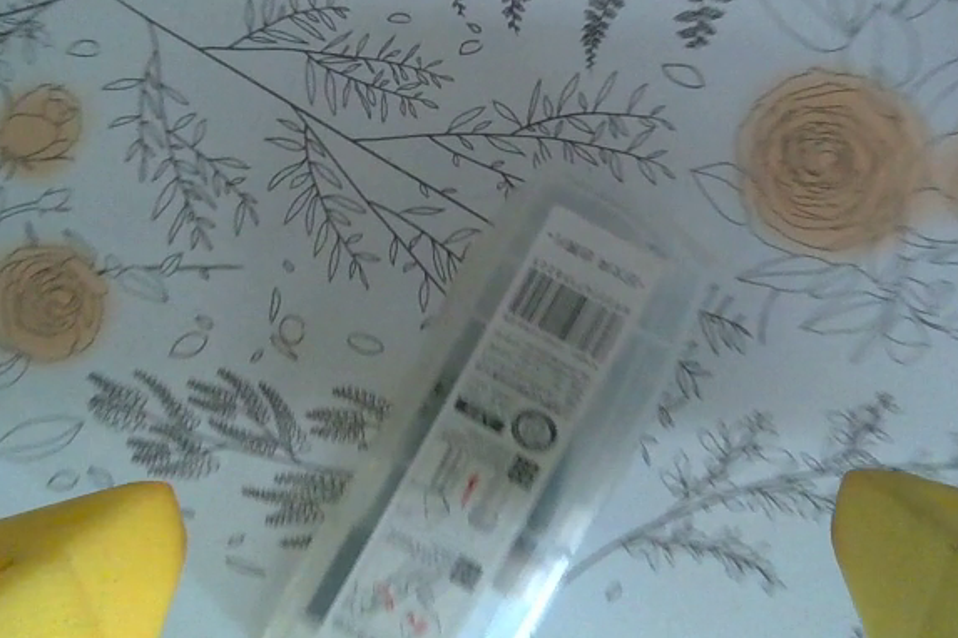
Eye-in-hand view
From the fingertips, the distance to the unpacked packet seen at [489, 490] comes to 2.9 cm.
